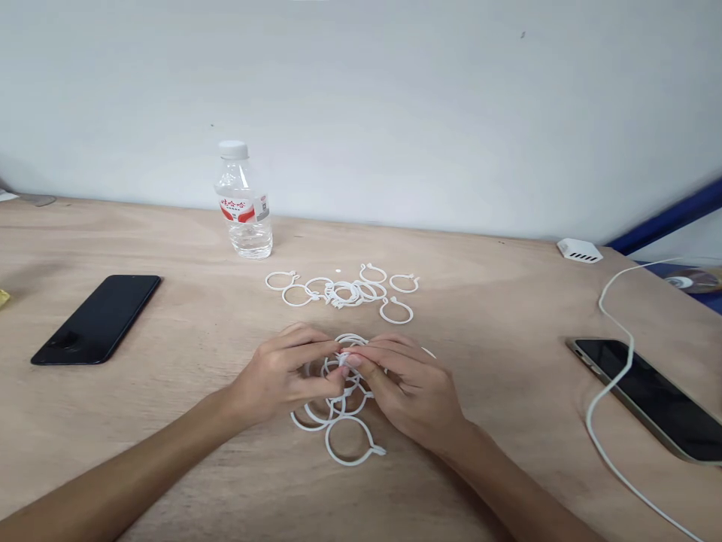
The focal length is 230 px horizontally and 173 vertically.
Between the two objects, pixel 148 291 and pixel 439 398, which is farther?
pixel 148 291

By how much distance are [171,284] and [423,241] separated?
49.1cm

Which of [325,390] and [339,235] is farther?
[339,235]

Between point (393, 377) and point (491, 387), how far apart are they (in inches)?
6.25

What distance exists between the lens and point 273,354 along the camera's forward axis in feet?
0.614

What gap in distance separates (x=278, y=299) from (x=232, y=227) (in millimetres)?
172

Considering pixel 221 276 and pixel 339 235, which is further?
pixel 339 235

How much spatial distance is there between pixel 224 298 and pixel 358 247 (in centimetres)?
28.0

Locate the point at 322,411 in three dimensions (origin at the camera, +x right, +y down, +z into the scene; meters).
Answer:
(-0.040, 0.189, 0.235)

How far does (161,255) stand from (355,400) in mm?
422

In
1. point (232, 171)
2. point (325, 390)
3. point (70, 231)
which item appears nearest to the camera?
point (325, 390)

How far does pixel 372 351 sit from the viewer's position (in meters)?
0.221

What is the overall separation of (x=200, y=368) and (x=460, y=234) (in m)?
0.616

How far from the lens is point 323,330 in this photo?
1.011ft

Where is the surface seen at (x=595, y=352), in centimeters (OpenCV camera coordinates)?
(31.6, 14.9, 40.7)

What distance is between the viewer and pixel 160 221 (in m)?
0.418

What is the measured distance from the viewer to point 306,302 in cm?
33.3

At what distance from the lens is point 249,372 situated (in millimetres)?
193

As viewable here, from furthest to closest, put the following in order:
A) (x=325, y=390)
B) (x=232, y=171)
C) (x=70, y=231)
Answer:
(x=70, y=231) → (x=232, y=171) → (x=325, y=390)

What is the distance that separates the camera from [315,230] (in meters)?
0.491

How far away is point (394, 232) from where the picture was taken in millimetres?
546

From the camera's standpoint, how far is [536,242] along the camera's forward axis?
64.7cm

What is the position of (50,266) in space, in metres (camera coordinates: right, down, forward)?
(-0.497, -0.010, 0.275)
